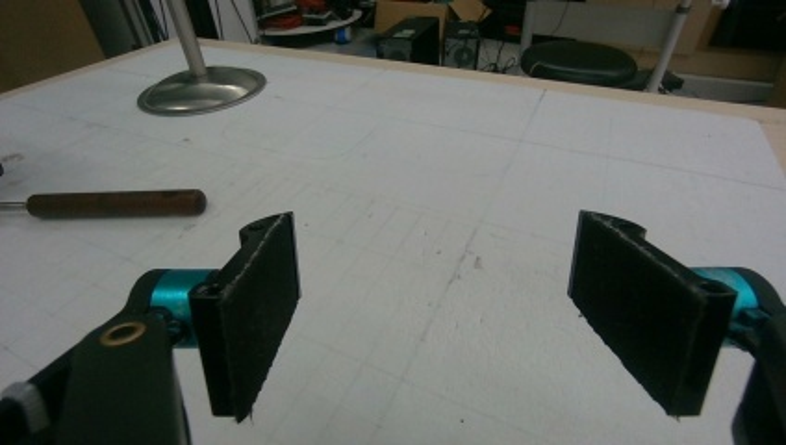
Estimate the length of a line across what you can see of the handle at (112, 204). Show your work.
True size ≈ 12.7 cm
Edges: (26, 207), (204, 201)
Size in the image = √((204 - 26)² + (207 - 201)²) = 178 px
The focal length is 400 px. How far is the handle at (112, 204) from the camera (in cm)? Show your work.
Distance from the camera = focal length · true size / size in the image = 400 · 12.7 / 178 = 28.5 cm
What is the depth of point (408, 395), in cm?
18.1
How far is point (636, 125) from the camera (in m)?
0.375
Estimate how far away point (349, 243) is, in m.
0.261
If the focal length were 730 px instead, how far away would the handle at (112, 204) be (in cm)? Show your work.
Distance from the camera = focal length · true size / size in the image = 730 · 12.7 / 178 = 52.1 cm
